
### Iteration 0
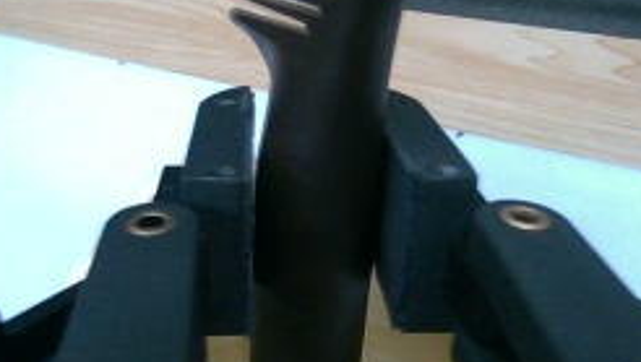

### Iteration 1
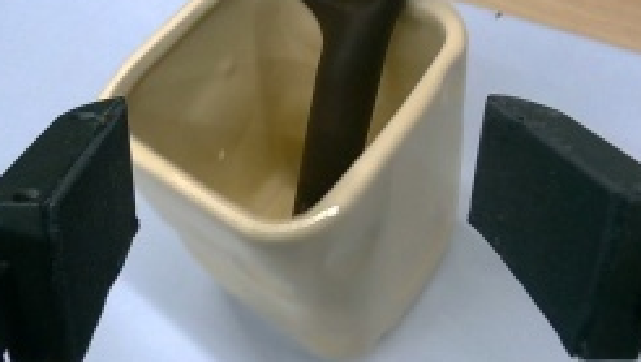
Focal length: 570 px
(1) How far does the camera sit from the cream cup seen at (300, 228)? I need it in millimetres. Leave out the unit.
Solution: 122
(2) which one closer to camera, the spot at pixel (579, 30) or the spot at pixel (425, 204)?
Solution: spot at pixel (425, 204)
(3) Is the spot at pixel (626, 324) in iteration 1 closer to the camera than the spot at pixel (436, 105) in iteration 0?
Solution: Yes.
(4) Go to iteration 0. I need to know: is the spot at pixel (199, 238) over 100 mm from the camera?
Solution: No.
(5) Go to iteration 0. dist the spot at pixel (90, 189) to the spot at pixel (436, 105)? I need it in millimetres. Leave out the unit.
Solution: 182
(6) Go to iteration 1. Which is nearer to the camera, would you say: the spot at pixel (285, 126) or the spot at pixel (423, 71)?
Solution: spot at pixel (423, 71)
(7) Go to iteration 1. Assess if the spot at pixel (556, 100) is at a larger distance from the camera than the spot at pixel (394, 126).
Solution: Yes.
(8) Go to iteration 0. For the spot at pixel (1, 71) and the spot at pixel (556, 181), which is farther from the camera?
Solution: spot at pixel (1, 71)
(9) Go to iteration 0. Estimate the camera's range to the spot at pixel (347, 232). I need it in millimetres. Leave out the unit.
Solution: 92
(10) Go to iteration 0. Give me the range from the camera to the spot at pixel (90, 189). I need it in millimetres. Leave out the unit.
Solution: 274
